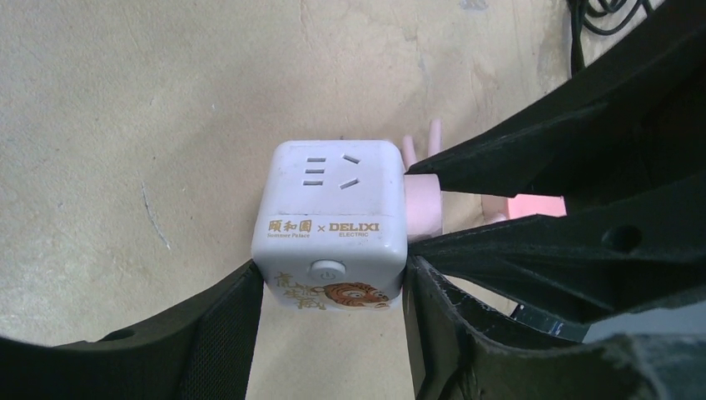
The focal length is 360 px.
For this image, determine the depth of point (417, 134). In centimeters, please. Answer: 26.4 cm.
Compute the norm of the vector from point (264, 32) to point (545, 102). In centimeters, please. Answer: 15.2 cm.
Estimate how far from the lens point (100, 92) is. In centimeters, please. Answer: 16.4 cm.
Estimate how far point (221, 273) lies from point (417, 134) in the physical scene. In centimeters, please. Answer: 16.3 cm.
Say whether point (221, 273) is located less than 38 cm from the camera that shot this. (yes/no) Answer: Yes.
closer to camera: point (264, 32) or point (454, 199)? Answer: Point (264, 32).
